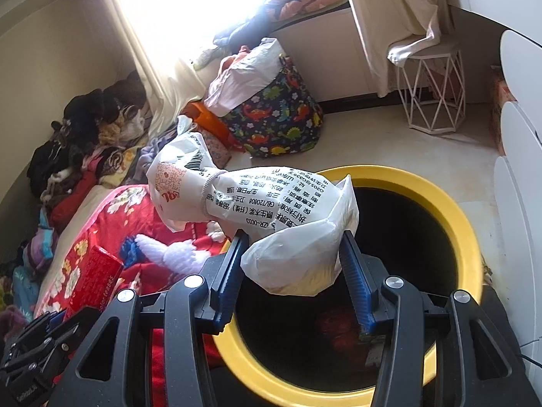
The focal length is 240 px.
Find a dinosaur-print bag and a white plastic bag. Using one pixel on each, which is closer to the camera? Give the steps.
Dinosaur-print bag: pixel (279, 120), depth ~ 118.3 cm
White plastic bag: pixel (294, 216), depth ~ 10.2 cm
Depths: 10.2 < 118.3
Closer: white plastic bag
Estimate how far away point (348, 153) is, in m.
1.18
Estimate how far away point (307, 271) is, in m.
0.10
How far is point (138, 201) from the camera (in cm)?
51.5
